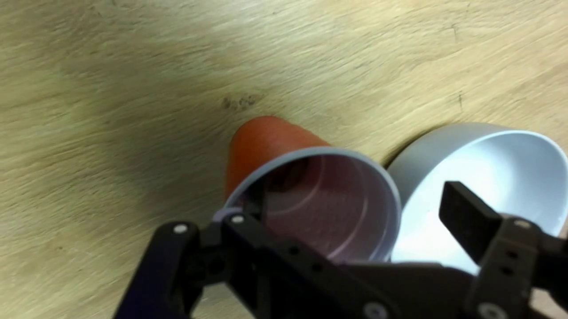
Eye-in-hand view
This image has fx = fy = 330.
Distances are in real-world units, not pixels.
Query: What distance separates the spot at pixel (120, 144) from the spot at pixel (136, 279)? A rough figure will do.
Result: 17 cm
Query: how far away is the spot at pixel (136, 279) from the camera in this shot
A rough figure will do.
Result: 9 cm
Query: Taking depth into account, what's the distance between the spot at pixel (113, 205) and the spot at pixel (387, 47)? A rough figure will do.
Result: 24 cm
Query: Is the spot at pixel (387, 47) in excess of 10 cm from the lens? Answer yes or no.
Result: Yes
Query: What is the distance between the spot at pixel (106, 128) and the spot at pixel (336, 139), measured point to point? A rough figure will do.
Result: 17 cm
